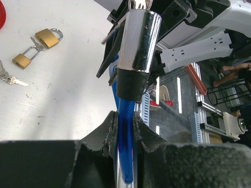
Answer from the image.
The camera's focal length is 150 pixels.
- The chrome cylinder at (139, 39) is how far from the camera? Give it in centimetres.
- about 10.2cm
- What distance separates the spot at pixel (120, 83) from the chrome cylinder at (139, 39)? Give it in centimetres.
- about 3.3cm
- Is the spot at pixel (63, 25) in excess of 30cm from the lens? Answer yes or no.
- yes
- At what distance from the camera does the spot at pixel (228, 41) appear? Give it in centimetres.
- about 41.7cm
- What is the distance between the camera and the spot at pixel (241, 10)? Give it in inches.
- about 11.3in
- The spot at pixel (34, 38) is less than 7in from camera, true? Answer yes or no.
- no
